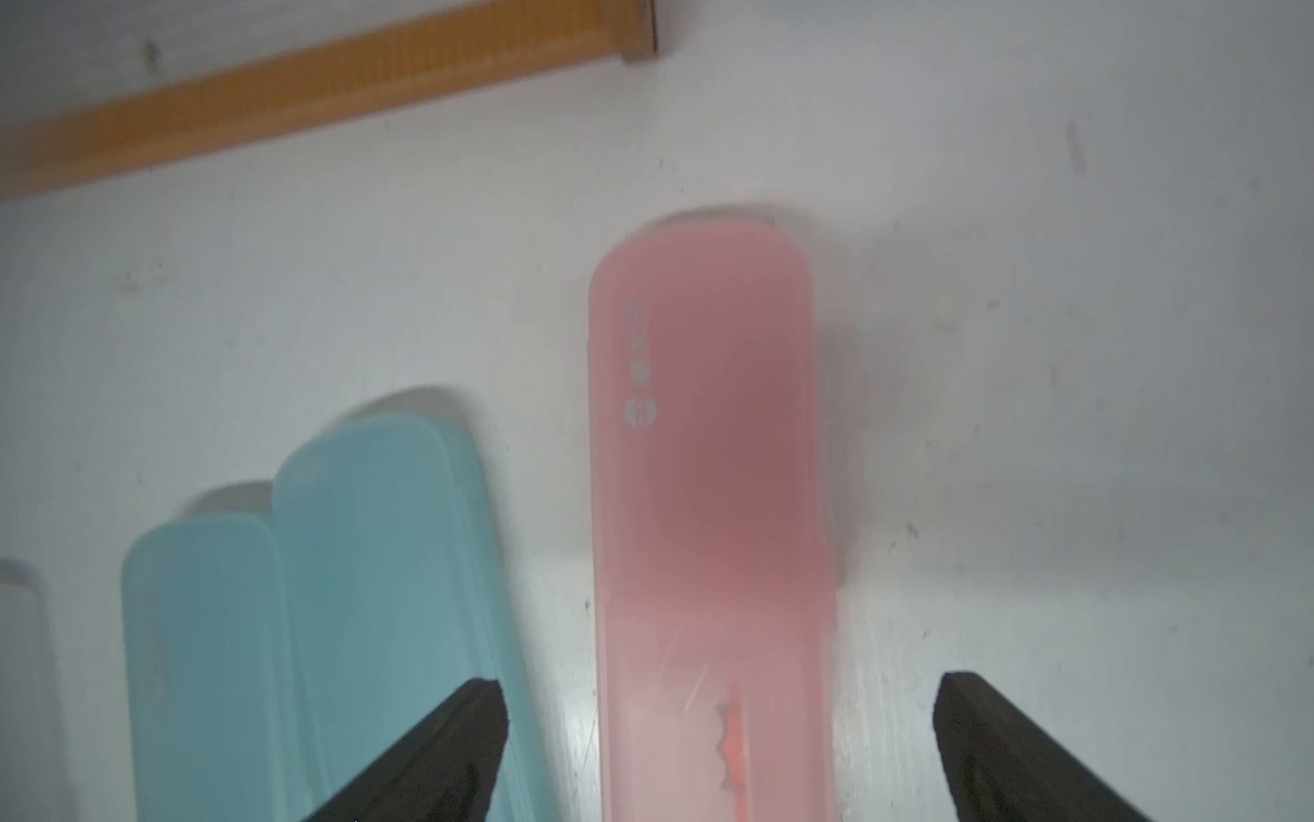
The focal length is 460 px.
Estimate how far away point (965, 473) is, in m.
0.145
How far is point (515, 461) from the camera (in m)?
0.173
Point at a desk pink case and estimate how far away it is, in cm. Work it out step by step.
Location: (705, 463)
Edge pixels: (592, 525), (823, 518)
Apparent size = √((823 - 592)² + (525 - 518)²) = 231 px
Actual size ≈ 7.8 cm
Depth = focal length × actual size / apparent size = 460 × 7.8 / 231 = 15.5 cm
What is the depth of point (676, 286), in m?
0.153
